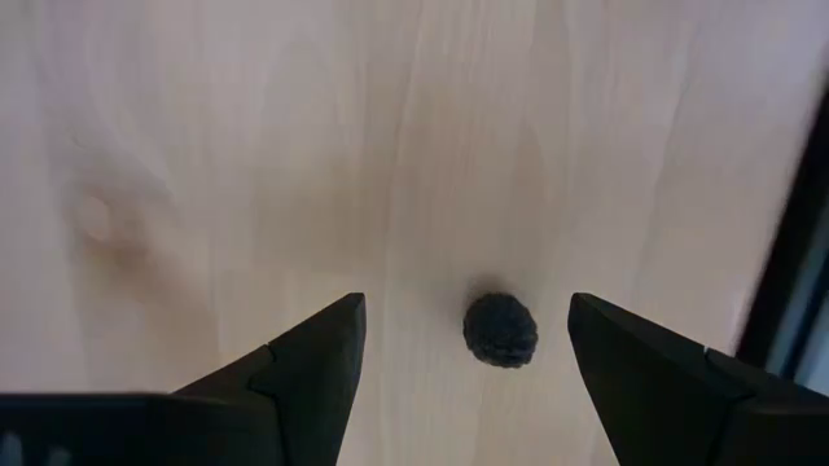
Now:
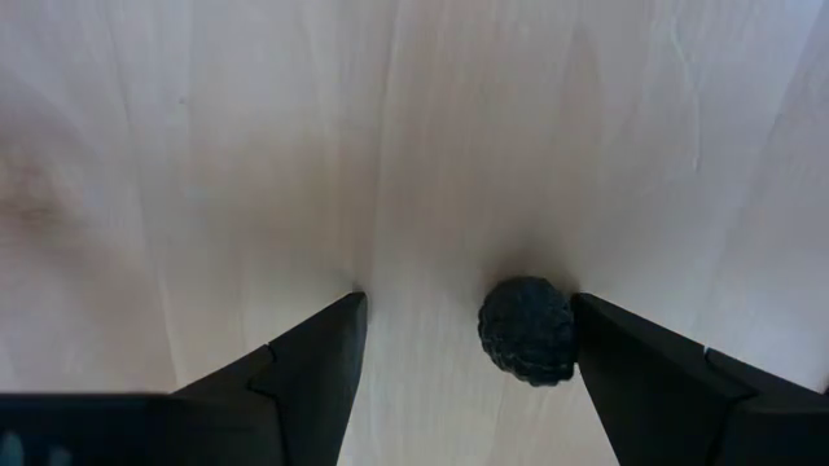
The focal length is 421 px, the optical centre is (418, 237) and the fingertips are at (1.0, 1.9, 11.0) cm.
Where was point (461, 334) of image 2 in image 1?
[451, 338]
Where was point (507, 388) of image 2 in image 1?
[486, 379]
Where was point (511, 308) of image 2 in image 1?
[486, 315]
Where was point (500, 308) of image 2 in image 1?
[478, 315]
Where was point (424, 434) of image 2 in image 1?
[423, 424]
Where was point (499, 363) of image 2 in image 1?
[479, 355]
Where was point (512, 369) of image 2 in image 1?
[488, 360]
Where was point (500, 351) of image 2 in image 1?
[480, 345]
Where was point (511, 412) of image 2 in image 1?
[490, 402]
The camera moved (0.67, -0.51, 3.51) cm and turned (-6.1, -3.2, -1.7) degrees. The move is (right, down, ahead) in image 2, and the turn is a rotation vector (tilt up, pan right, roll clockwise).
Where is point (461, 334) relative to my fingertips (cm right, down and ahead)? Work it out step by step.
In image 1: (451, 338)
Lens distortion: small
Without the rotation = (451, 338) rotated by (6.1, 3.2, 1.7) degrees = (472, 293)
Disparity in y = 293 - 334 = -41 px
Pixels from centre = 293 - 237 = 56 px
Depth = (focal length * move down - pixels from centre * move ahead) / disparity = (421 * (-0.51) - 56 * 3.51) / (-41) = (-214.71 - 196.56) / (-41) = -411.27 / (-41) = 10.0 cm
Right of the camera = (x - centre x) * depth / focal length = (461 - 418) * 10.0 / 421 = 1.0 cm
Down from the camera = (y - centre y) * depth / focal length = (334 - 237) * 10.0 / 421 = 2.3 cm
Offset = (right, down, depth) - fingertips = (1.0, 2.3, 10.0) - (1.0, 1.9, 11.0) = (0.0, 0.4, -1.0) cm
Would the fingertips close on that exact spot? yes
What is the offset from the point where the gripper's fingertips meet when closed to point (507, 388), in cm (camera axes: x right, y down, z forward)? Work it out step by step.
In image 1: (486, 379)
Lens distortion: small
Without the rotation = (486, 379) rotated by (6.1, 3.2, 1.7) degrees = (504, 334)
Disparity in y = 334 - 388 = -54 px
Pixels from centre = 334 - 237 = 97 px
Depth = (focal length * move down - pixels from centre * move ahead) / disparity = (421 * (-0.51) - 97 * 3.51) / (-54) = (-214.71 - 340.47) / (-54) = -555.18 / (-54) = 10.3 cm
Right of the camera = (x - centre x) * depth / focal length = (507 - 418) * 10.3 / 421 = 2.2 cm
Down from the camera = (y - centre y) * depth / focal length = (388 - 237) * 10.3 / 421 = 3.7 cm
Offset = (right, down, depth) - fingertips = (2.2, 3.7, 10.3) - (1.0, 1.9, 11.0) = (1.2, 1.8, -0.7) cm
Would the fingertips close on that exact spot? maybe
